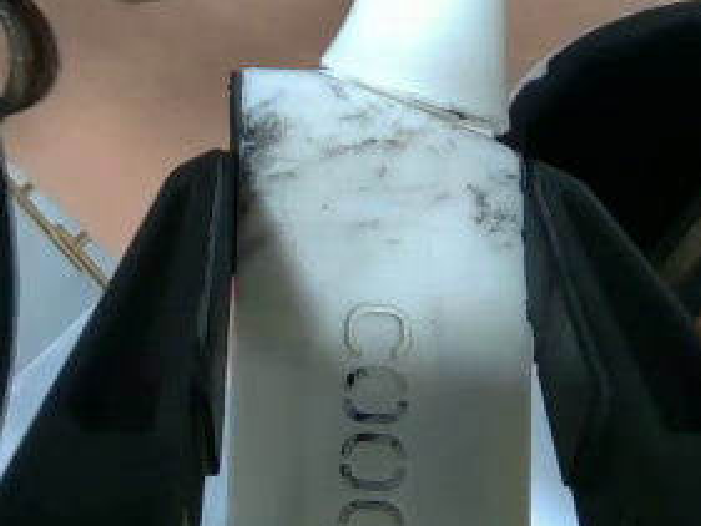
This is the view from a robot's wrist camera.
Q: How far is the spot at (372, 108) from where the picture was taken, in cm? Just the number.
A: 13.7
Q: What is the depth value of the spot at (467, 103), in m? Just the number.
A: 0.141
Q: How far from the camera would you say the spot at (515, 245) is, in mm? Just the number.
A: 131
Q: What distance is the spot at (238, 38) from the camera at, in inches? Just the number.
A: 24.3
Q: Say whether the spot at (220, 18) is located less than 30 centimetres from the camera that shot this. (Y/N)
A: N
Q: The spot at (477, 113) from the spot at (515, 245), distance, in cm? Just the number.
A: 2.6
